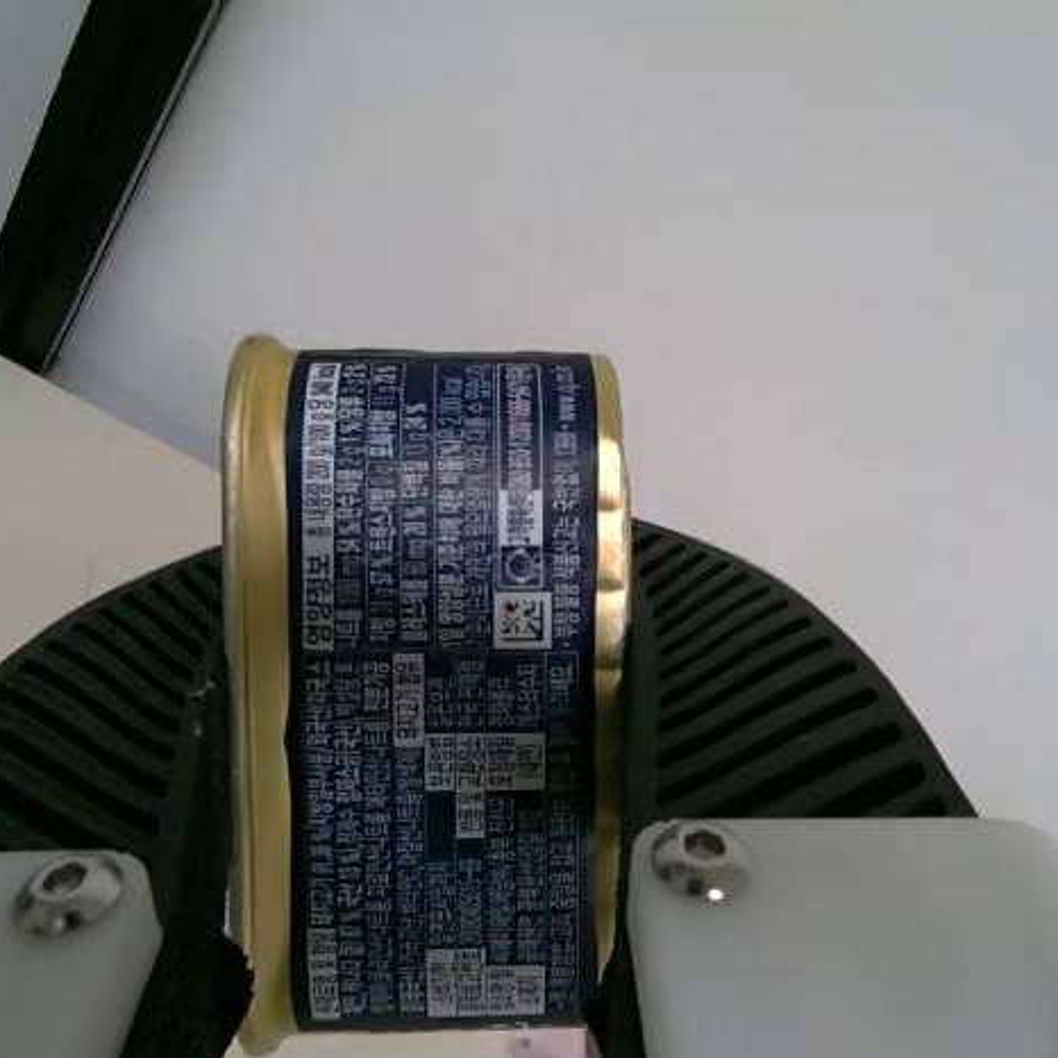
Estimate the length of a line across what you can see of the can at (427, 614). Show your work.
Physical size ≈ 8.2 cm
Opposite edges: (424, 352), (434, 1026)
Size in the image = √((434 − 424)² + (1026 − 352)²) = 674 px
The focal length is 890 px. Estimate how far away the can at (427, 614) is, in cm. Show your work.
Depth = focal length × physical size / size in the image = 890 × 8.2 / 674 = 10.8 cm
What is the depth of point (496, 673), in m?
0.104
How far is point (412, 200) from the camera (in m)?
0.428
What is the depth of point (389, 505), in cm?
10.3
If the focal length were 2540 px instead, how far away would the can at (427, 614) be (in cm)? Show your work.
Depth = focal length × physical size / size in the image = 2540 × 8.2 / 674 = 30.9 cm
